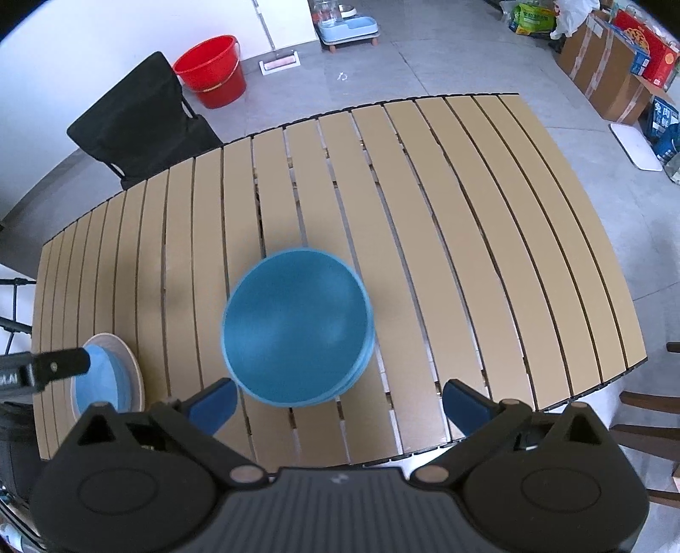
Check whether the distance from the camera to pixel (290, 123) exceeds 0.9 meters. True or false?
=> false
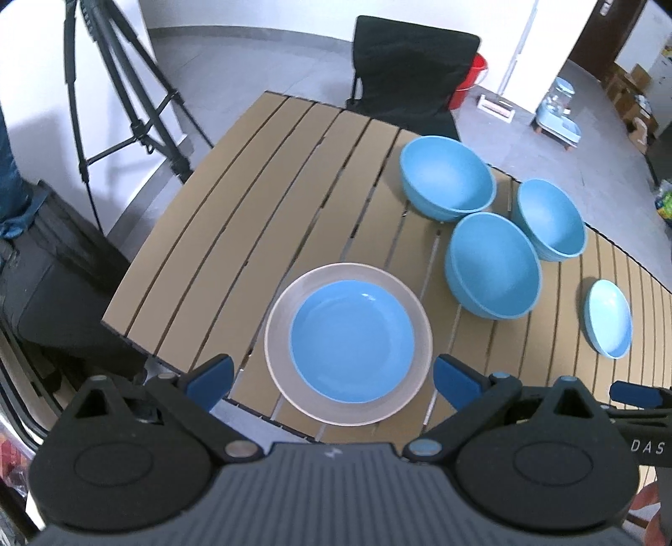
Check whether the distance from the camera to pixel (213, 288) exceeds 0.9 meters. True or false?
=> false
